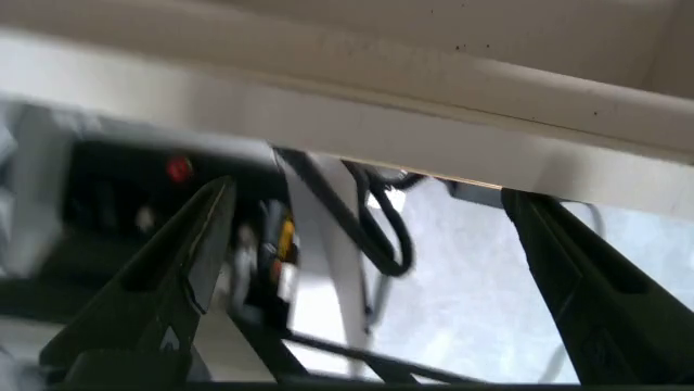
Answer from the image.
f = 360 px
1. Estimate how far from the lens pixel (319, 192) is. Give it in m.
The camera is 0.436 metres from pixel (319, 192).
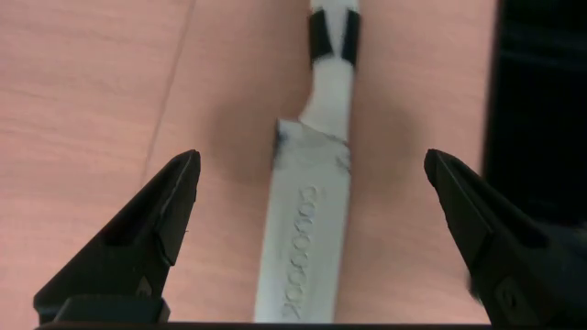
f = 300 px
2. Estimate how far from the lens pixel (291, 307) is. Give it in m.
The camera is 0.144 metres from pixel (291, 307).
